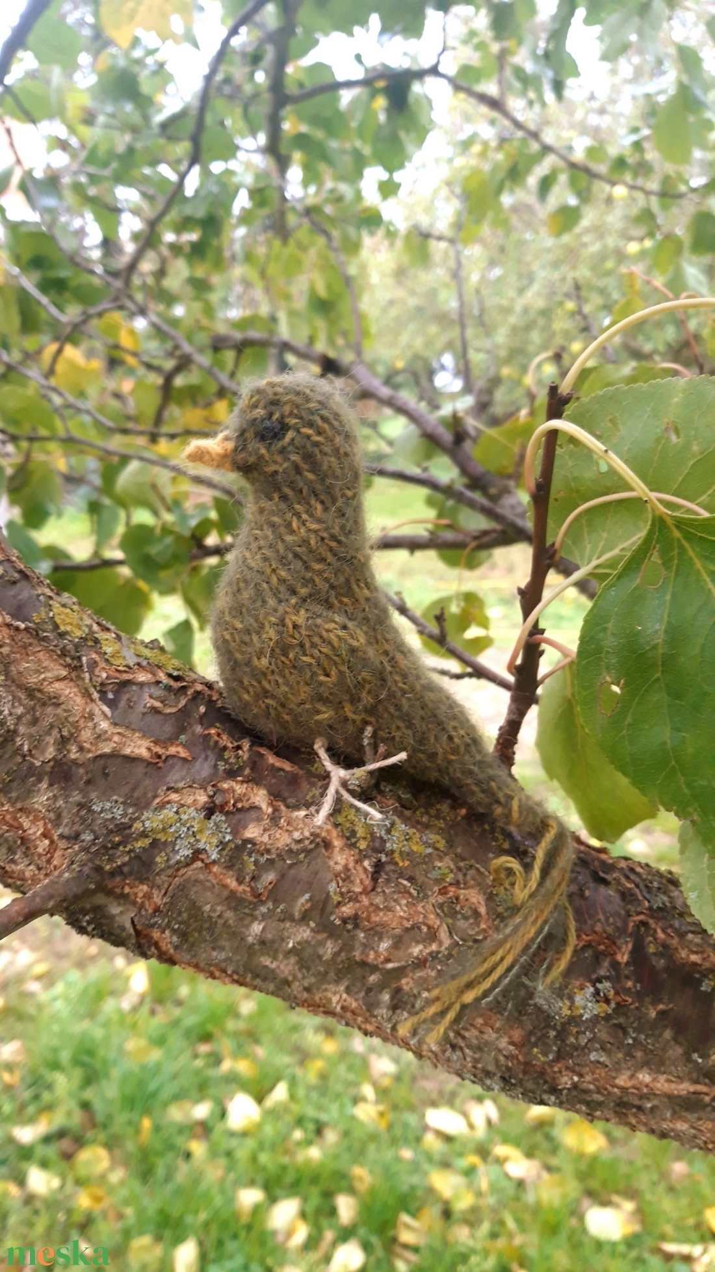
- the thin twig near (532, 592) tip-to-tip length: 8 cm
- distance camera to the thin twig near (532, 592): 18 cm
